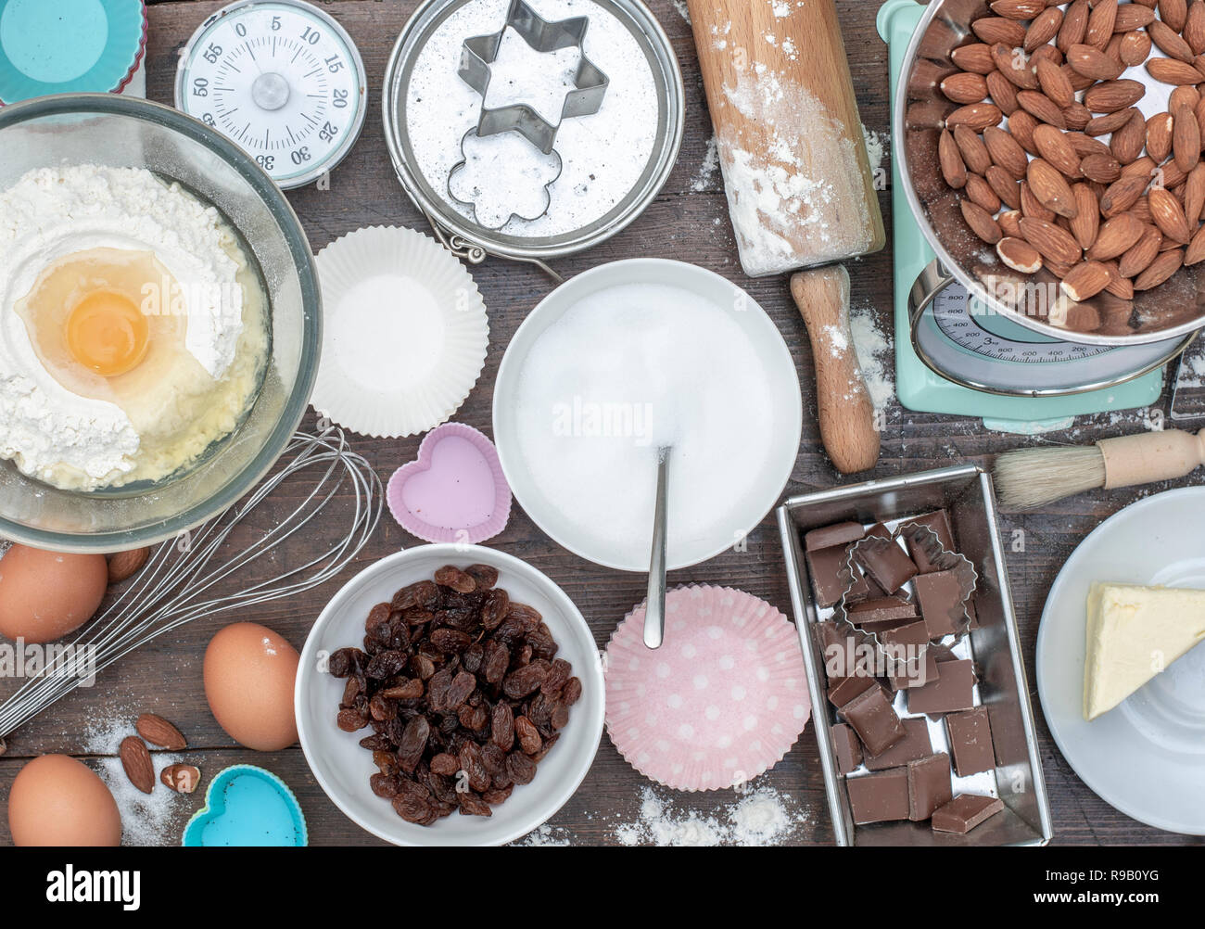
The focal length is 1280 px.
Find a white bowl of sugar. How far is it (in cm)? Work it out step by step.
Pixel: (643, 402)
Endpoints: (501, 458), (793, 364)
Apparent size = sqrt((793 - 501)**2 + (458 - 364)**2) = 307 px
Actual size ~ 15.7 cm
Distance = focal length * actual size / apparent size = 1280 * 15.7 / 307 = 65.5 cm
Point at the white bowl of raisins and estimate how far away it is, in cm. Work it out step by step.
Pixel: (450, 698)
Endpoints: (297, 717), (601, 676)
Apparent size = sqrt((601 - 297)**2 + (717 - 676)**2) = 307 px
Actual size ~ 15.4 cm
Distance = focal length * actual size / apparent size = 1280 * 15.4 / 307 = 64.2 cm
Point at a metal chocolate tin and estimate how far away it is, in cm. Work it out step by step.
Pixel: (983, 646)
Endpoints: (886, 479), (987, 841)
Apparent size = sqrt((987 - 886)**2 + (841 - 479)**2) = 376 px
Actual size ~ 19.2 cm
Distance = focal length * actual size / apparent size = 1280 * 19.2 / 376 = 65.4 cm
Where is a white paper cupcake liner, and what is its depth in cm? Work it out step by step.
Pixel: (396, 332)
Endpoints: (396, 228), (398, 438)
Apparent size = sqrt((398 - 396)**2 + (438 - 228)**2) = 210 px
Actual size ~ 10.9 cm
Distance = focal length * actual size / apparent size = 1280 * 10.9 / 210 = 66.4 cm
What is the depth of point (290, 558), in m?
0.682
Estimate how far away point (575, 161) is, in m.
0.666
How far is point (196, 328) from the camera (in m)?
0.573
